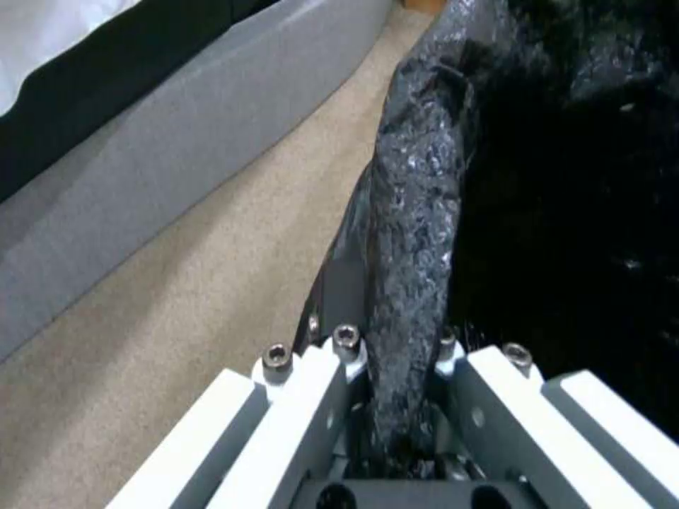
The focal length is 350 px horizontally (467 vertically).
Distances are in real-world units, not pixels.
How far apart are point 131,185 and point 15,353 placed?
219 millimetres

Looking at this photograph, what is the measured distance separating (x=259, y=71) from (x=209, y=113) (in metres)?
0.107

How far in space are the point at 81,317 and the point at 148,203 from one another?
149mm

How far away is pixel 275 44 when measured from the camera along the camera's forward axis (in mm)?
594

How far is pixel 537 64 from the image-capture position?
5.28 inches

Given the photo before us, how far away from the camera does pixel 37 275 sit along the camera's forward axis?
425mm

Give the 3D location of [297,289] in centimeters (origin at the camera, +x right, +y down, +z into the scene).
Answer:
(-6.5, 4.1, 53.1)

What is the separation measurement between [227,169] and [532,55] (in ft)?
1.837

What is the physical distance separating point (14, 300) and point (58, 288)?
4.6 cm

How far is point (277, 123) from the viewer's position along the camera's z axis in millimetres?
672

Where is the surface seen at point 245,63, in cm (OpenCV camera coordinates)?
(-15.3, -23.1, 55.7)

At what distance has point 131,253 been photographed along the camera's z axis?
0.530 meters

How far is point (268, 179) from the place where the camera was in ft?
2.114

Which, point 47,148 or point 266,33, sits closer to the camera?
point 47,148

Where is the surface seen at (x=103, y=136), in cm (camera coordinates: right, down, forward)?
(-29.1, -10.8, 42.0)

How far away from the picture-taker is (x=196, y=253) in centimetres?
55.0

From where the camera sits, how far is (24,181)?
1.130 ft

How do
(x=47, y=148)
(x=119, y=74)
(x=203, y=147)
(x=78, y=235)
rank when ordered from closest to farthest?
(x=47, y=148) → (x=119, y=74) → (x=78, y=235) → (x=203, y=147)

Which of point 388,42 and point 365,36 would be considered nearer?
point 365,36

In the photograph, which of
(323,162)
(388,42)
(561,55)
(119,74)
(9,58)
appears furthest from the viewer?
(388,42)

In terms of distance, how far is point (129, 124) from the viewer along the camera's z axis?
17.34 inches

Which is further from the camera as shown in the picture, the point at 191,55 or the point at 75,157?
the point at 191,55
